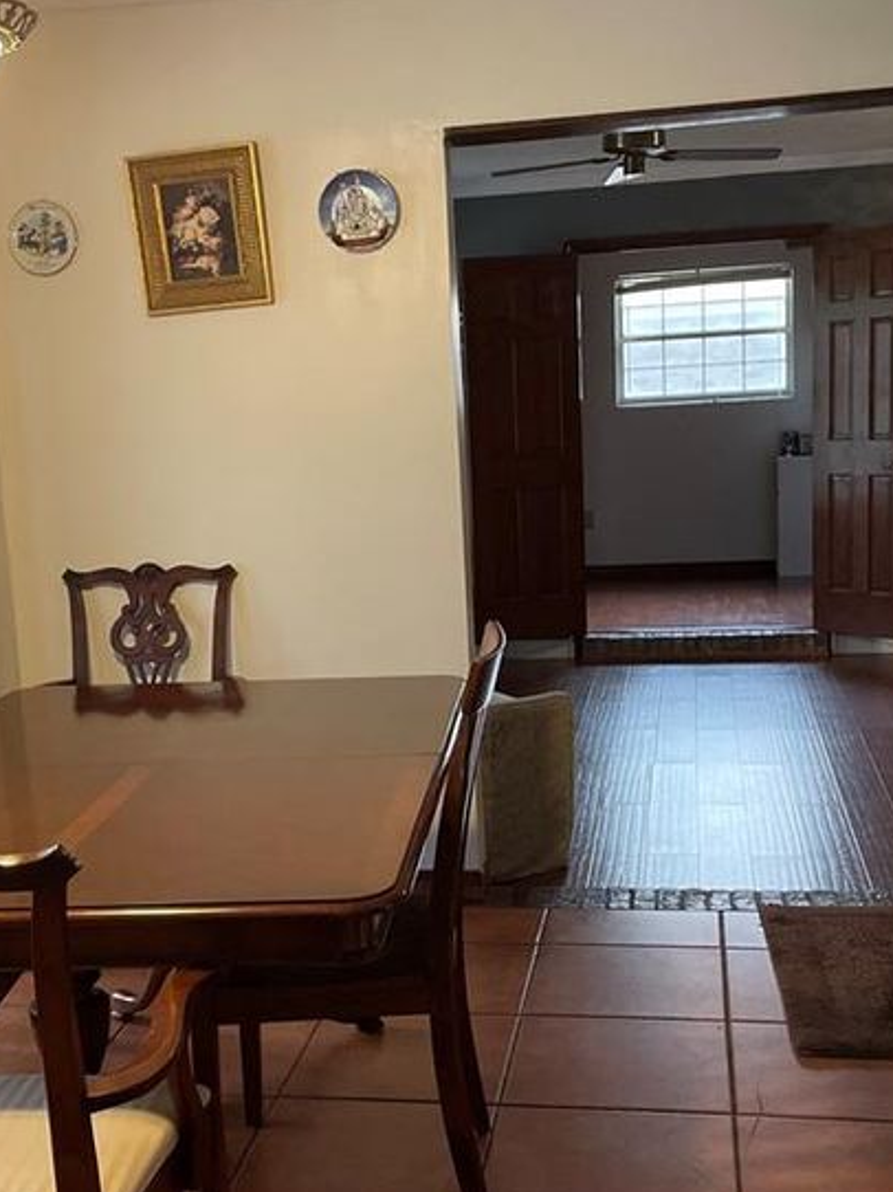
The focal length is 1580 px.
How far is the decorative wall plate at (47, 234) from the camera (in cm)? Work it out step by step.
Opposite edges: (43, 199), (43, 277)
Real size ~ 20.4 cm
Size in the image = 277 - 199 = 78 px
Depth = focal length * real size / size in the image = 1580 * 20.4 / 78 = 413.2 cm
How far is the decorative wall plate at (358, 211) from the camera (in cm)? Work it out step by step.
Opposite edges: (358, 168), (358, 253)
Real size ~ 21.3 cm
Size in the image = 253 - 168 = 85 px
Depth = focal length * real size / size in the image = 1580 * 21.3 / 85 = 395.9 cm
